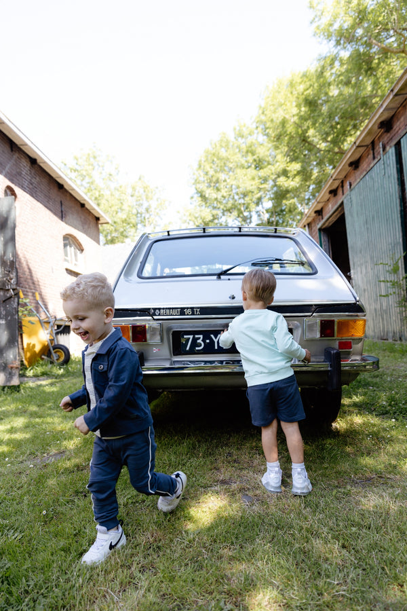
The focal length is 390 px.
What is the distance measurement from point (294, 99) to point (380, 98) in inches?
184

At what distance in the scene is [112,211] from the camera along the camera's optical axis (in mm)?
38938

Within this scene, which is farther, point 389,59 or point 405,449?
point 389,59

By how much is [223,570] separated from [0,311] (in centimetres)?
490

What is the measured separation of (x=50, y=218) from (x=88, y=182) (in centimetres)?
3029

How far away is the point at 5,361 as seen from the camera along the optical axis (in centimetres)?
536

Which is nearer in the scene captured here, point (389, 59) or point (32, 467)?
point (32, 467)

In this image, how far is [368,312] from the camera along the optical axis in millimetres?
9547

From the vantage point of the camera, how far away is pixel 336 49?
13.4 metres

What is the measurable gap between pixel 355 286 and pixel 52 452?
9.42 metres

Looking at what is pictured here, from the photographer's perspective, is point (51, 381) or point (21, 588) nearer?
point (21, 588)

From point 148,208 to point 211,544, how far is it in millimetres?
41491

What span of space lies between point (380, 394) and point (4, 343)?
480 centimetres

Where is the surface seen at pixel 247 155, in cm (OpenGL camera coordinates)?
(338, 1159, -2992)

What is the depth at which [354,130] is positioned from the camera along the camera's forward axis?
49.6 ft

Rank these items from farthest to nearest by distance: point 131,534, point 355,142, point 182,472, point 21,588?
point 355,142 → point 182,472 → point 131,534 → point 21,588

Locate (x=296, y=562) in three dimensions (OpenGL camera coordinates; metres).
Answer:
(0.38, -1.06, -1.60)

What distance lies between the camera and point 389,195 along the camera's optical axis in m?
7.91

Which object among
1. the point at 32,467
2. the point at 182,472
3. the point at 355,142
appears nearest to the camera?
the point at 182,472

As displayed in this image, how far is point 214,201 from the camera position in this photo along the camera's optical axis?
108 feet

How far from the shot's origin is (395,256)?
775 centimetres

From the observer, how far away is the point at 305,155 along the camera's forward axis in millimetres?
17141

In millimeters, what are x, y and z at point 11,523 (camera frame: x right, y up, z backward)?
(-998, -1136, -2020)
